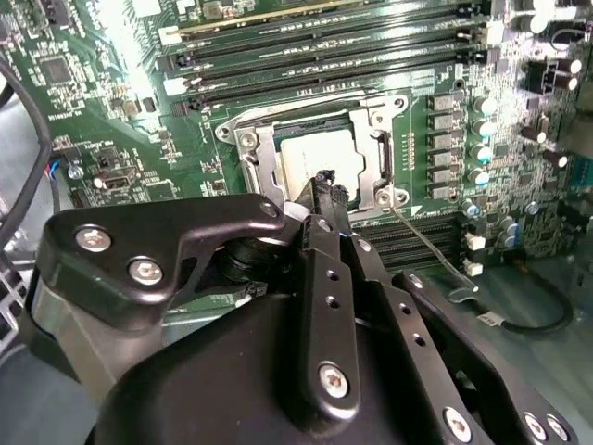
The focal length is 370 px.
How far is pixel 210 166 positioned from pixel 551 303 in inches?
8.38

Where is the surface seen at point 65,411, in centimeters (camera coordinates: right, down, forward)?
(-12.9, 10.7, 20.3)

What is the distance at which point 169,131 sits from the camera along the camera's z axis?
19.6 centimetres

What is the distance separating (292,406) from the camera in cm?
6.1

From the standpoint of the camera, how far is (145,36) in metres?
0.174

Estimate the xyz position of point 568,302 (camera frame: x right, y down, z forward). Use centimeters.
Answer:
(15.3, 4.6, 20.3)

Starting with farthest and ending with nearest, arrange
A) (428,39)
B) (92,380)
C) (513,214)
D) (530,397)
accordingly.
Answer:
(513,214)
(428,39)
(530,397)
(92,380)

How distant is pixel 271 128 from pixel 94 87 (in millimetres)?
92

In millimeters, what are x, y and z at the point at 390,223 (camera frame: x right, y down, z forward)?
(59, 2, 227)

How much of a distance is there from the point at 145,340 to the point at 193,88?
5.61 inches

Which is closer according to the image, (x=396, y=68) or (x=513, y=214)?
(x=396, y=68)

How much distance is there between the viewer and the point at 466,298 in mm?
228

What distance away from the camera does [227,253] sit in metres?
0.109

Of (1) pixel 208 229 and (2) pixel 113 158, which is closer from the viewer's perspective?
(1) pixel 208 229

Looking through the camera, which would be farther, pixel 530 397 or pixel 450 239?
pixel 450 239

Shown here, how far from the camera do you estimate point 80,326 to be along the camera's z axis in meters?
0.065

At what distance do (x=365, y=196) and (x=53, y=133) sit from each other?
17.4 centimetres

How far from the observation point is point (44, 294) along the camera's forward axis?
0.225 ft

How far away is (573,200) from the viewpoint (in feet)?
0.724

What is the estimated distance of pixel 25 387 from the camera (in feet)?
0.734

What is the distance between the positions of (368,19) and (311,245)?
126mm

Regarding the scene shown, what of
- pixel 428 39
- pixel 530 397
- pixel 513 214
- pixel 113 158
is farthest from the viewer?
pixel 513 214
